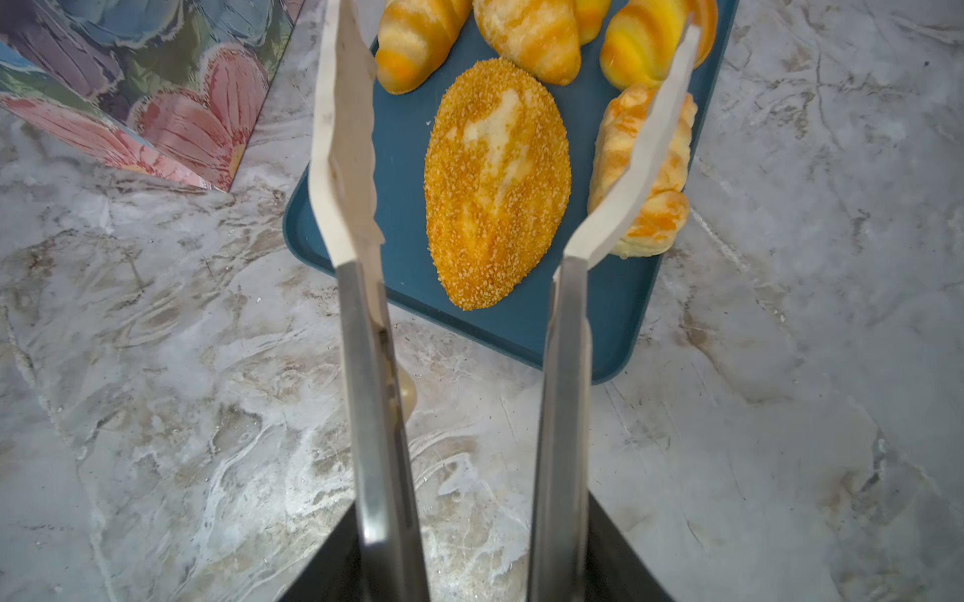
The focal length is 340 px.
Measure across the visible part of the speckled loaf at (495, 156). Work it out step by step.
True size ≈ 15.7 cm
Edges: (491, 59), (503, 298)
Size in the image = √((503 - 491)² + (298 - 59)²) = 239 px
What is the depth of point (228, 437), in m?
0.236
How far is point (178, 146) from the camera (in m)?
0.233
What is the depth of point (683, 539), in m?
0.216
